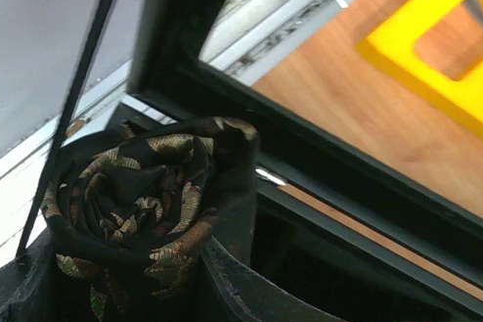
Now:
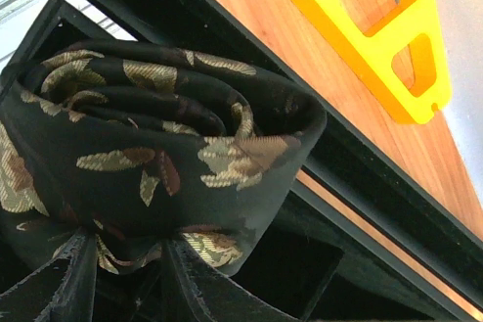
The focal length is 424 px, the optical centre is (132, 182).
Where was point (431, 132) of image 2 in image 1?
out of view
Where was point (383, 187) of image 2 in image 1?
[475, 242]
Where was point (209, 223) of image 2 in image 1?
moved
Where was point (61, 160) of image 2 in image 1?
moved
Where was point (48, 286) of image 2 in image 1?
on the gripper
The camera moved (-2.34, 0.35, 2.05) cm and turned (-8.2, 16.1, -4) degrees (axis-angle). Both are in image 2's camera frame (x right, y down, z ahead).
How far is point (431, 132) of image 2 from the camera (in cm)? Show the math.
Match in image 1: out of view, so can't triangulate
Depth ≈ 30.0 cm
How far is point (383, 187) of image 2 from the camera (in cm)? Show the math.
Match in image 1: (475, 242)
Lens distortion: too large to triangulate
Depth ≈ 17.8 cm
